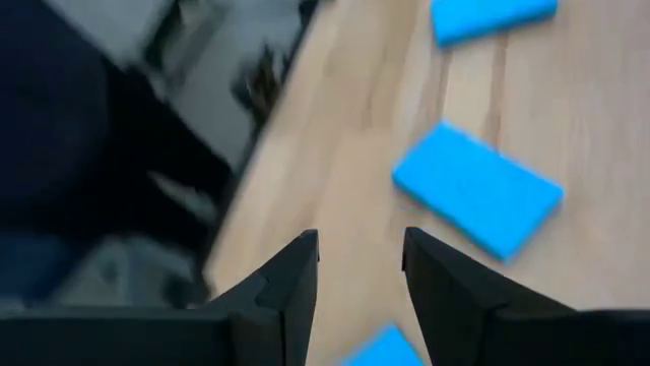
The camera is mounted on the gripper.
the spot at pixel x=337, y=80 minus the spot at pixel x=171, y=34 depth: -183.1 cm
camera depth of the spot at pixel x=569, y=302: 20.0 cm
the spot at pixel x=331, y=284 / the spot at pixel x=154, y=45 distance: 235.8 cm
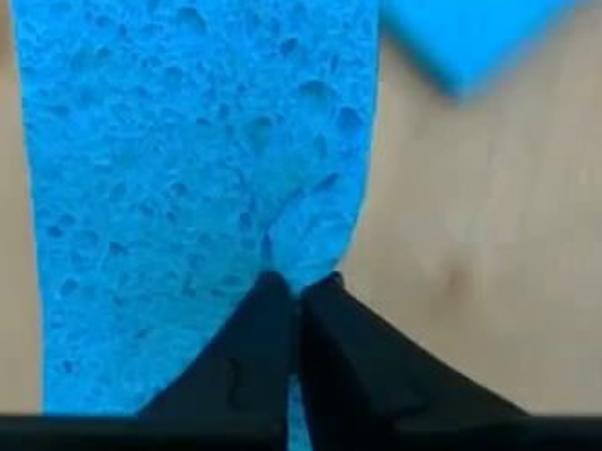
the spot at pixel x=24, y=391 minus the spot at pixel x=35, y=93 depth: 9.5 cm
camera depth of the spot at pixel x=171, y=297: 10.8 cm
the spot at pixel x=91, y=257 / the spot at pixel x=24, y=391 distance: 11.6 cm
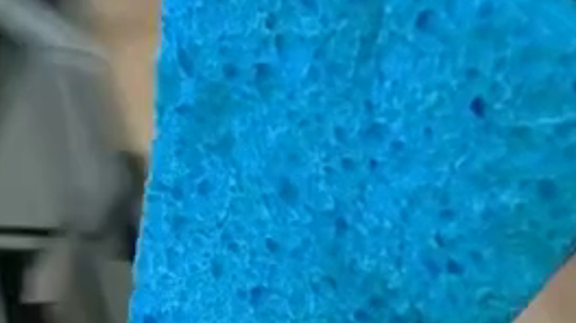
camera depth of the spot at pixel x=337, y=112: 9.5 cm
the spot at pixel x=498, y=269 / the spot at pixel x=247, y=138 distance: 4.0 cm
